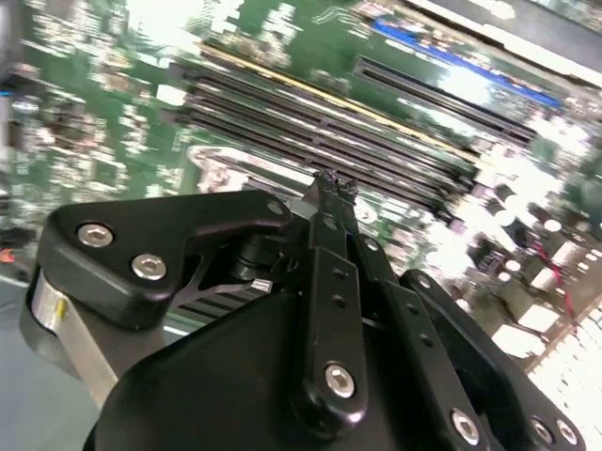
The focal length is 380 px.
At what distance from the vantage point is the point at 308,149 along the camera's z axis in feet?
0.611

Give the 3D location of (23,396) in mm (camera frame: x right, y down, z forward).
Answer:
(-135, 84, 180)

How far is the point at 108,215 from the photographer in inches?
3.07

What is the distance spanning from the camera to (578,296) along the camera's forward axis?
192 mm

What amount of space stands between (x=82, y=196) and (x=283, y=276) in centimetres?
15.8

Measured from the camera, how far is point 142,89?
0.585 feet

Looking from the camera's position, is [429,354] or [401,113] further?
[401,113]

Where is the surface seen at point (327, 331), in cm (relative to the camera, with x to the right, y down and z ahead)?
(0.5, 2.0, 7.1)

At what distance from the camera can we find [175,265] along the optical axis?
75mm

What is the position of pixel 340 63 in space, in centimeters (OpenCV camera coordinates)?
(1.8, -7.3, 16.8)

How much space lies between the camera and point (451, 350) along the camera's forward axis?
100mm

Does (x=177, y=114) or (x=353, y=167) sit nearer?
(x=177, y=114)

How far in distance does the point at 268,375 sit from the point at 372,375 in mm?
23

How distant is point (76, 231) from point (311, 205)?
0.278 ft

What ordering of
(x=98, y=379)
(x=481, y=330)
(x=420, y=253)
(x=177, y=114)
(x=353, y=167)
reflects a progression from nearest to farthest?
(x=98, y=379), (x=481, y=330), (x=177, y=114), (x=353, y=167), (x=420, y=253)

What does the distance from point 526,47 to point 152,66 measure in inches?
5.95

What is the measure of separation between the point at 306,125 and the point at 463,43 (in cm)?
8.9

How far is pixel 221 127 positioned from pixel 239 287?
0.101 m

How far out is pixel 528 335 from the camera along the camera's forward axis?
0.665 ft

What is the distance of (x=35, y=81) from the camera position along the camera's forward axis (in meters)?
0.178

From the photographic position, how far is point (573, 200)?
0.640ft

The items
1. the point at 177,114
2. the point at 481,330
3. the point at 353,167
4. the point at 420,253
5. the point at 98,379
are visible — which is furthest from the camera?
the point at 420,253

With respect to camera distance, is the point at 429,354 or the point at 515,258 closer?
the point at 429,354
